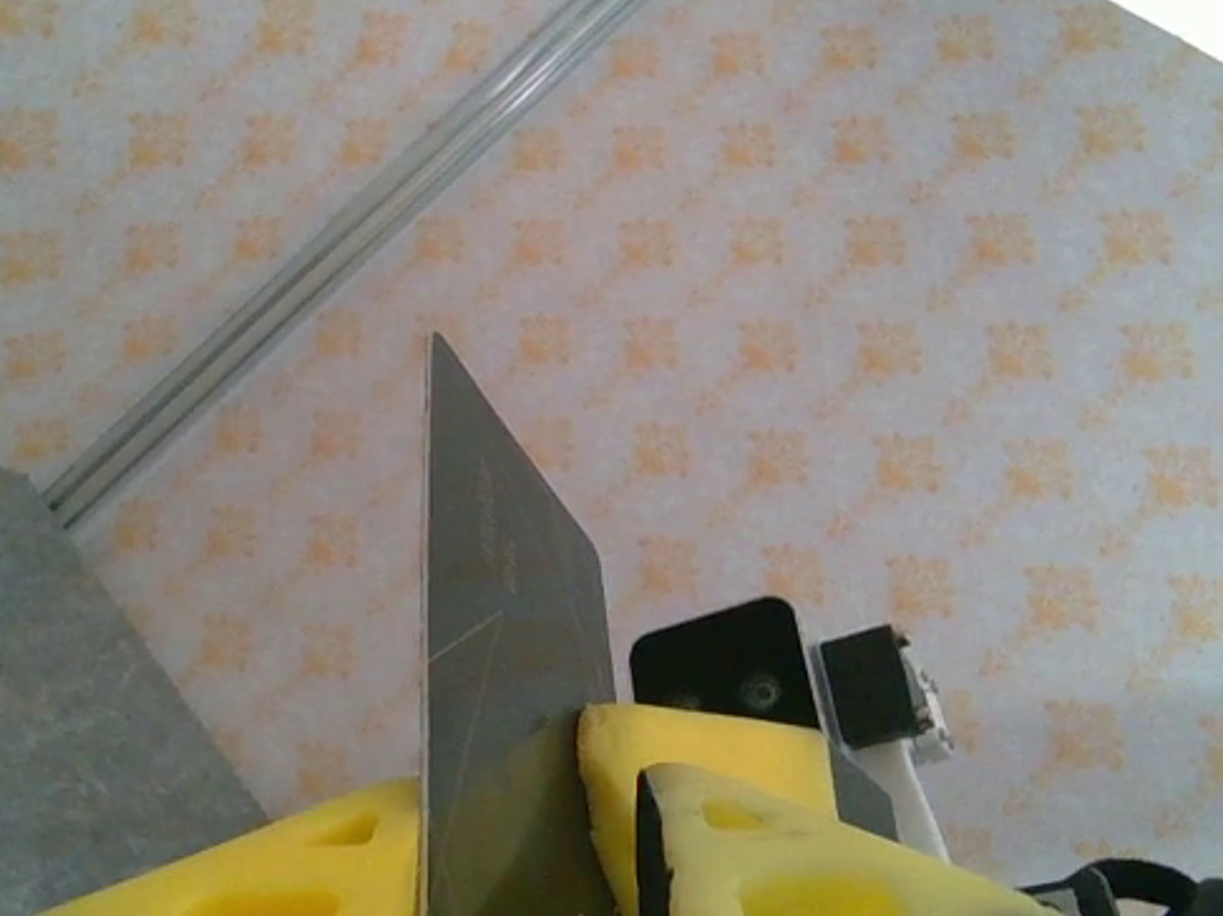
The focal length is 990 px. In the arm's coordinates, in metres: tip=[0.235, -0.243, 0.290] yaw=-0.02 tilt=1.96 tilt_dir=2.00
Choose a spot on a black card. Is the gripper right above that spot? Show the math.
Black card: pixel (502, 708)
Spot straight below the gripper: (527, 850)
Offset right in the picture: about -0.011 m
Offset up in the picture: about 0.006 m
Picture right, in the arm's axes = (cos(yaw), sin(yaw)) = (cos(-0.02), sin(-0.02)) = (1.000, -0.020)
Picture up, in the arm's axes = (-sin(yaw), cos(yaw)) = (0.020, 1.000)
Move = offset right * picture right + offset up * picture up = -0.011 * (1.000, -0.020) + 0.006 * (0.020, 1.000) = (-0.011, 0.006) m
Goal = tip + move = (0.235, -0.243) + (-0.011, 0.006) = (0.224, -0.237) m
Length of the move = sqrt((-0.011)^2 + 0.006^2) = 0.013 m
Lined up (within 0.02 m)? 0.013 < 0.02, so yes
